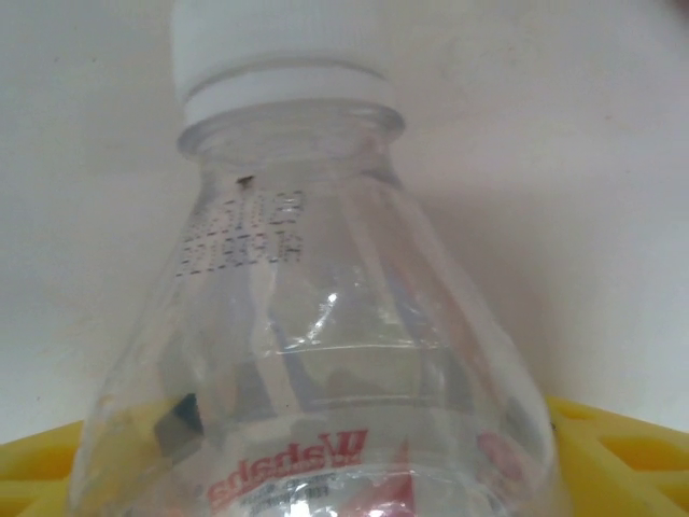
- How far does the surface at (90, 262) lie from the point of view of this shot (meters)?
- 0.10 meters
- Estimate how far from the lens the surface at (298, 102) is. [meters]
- 0.09 meters
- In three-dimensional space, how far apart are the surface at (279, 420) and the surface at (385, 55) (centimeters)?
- 8 centimeters
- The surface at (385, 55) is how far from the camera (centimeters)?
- 9 centimeters
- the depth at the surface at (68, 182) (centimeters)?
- 10 centimeters
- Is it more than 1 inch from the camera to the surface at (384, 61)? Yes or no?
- yes
